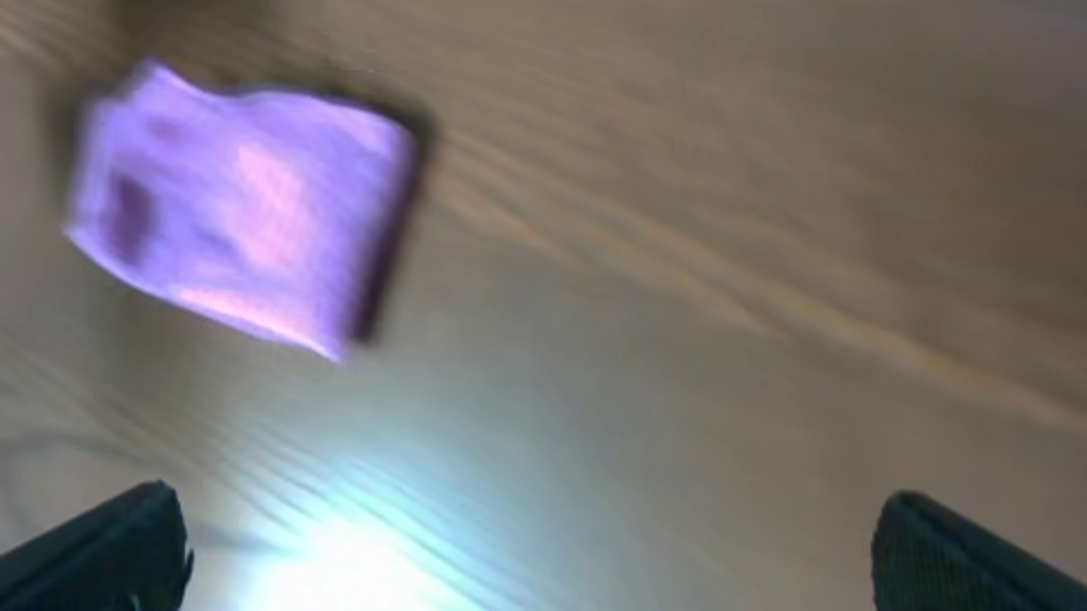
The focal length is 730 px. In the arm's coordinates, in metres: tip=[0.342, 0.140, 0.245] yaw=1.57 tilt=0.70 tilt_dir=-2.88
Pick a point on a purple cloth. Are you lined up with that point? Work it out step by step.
Purple cloth: pixel (240, 188)
Going straight down, the gripper lands at: (637, 482)
Gap right in the image ≈ -0.186 m
Gap up in the image ≈ 0.138 m
Image right, in the arm's axes = (cos(yaw), sin(yaw)) = (cos(1.57), sin(1.57)) = (0.001, 1.000)
Image up, in the arm's axes = (-sin(yaw), cos(yaw)) = (-1.000, 0.001)
Move = gap right × image right + gap up × image up = -0.186 × (0.001, 1.000) + 0.138 × (-1.000, 0.001) = (-0.138, -0.186) m
Goal = tip + move = (0.342, 0.140) + (-0.138, -0.186) = (0.204, -0.046) m
Length of the move = √((-0.138)² + (-0.186)²) = 0.232 m
Lined up (within 0.02 m)? 0.232 ≥ 0.02, so no
